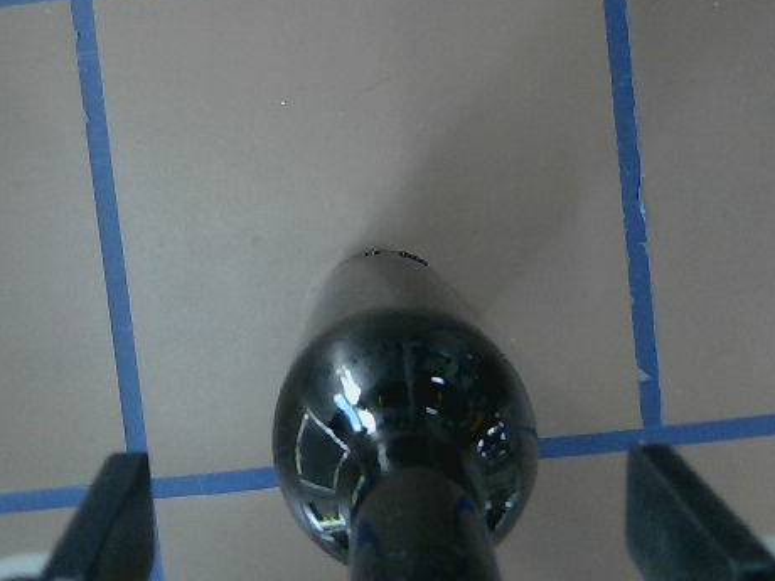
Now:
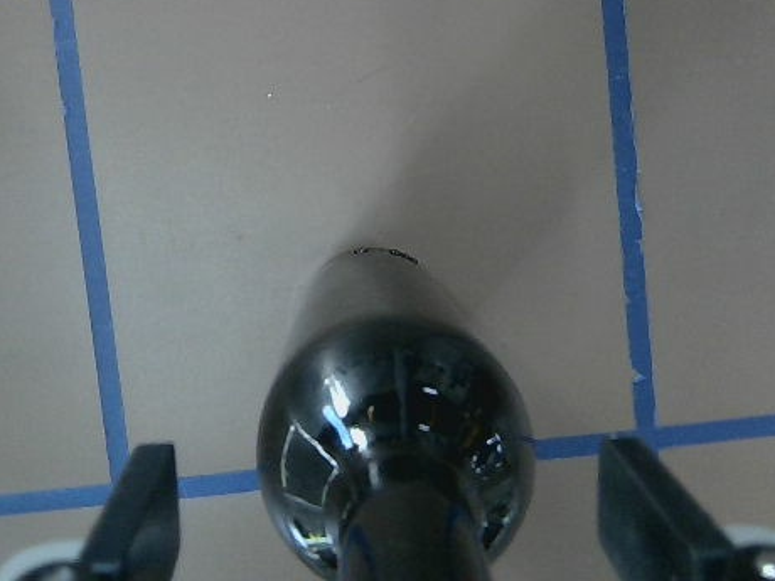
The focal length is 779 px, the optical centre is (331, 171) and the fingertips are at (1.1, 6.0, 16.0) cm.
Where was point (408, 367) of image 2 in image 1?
[416, 357]
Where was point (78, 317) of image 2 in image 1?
[98, 318]
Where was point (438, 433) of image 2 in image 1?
[445, 417]
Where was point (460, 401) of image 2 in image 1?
[466, 390]
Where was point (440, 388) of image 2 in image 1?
[447, 377]
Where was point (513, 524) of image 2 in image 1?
[515, 508]
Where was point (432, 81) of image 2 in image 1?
[440, 89]
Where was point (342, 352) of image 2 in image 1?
[353, 343]
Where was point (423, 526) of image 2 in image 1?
[430, 508]
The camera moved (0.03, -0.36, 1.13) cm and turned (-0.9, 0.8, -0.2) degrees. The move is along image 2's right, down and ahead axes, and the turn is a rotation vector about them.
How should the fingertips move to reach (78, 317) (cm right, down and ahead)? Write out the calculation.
Same point in image 1: (98, 318)
Lens distortion: small
Without the rotation = (98, 318) rotated by (0.9, -0.8, 0.2) degrees = (86, 305)
Shift in y = 305 - 317 = -12 px
Pixels from centre = 305 - 171 = 134 px
Depth = (focal length * move down - pixels from centre * move ahead) / shift = (779 * (-0.36) - 134 * 1.13) / (-12) = (-280.44 - 151.42) / (-12) = -431.86 / (-12) = 36.0 cm
Right of the camera = (x - centre x) * depth / focal length = (78 - 331) * 36.0 / 779 = -11.7 cm
Down from the camera = (y - centre y) * depth / focal length = (317 - 171) * 36.0 / 779 = 6.7 cm
Offset = (right, down, depth) - fingertips = (-11.7, 6.7, 36.0) - (1.1, 6.0, 16.0) = (-12.8, 0.7, 20.0) cm
Is that point where the fingertips would close? no
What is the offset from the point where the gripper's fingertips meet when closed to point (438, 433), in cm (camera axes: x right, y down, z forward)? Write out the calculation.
Same point in image 1: (445, 417)
Lens distortion: small
Without the rotation = (445, 417) rotated by (0.9, -0.8, 0.2) degrees = (433, 404)
Shift in y = 404 - 433 = -29 px
Pixels from centre = 404 - 171 = 233 px
Depth = (focal length * move down - pixels from centre * move ahead) / shift = (779 * (-0.36) - 233 * 1.13) / (-29) = (-280.44 - 263.29) / (-29) = -543.73 / (-29) = 18.7 cm
Right of the camera = (x - centre x) * depth / focal length = (438 - 331) * 18.7 / 779 = 2.6 cm
Down from the camera = (y - centre y) * depth / focal length = (433 - 171) * 18.7 / 779 = 6.3 cm
Offset = (right, down, depth) - fingertips = (2.6, 6.3, 18.7) - (1.1, 6.0, 16.0) = (1.5, 0.3, 2.7) cm
Is that point where the fingertips would close? no
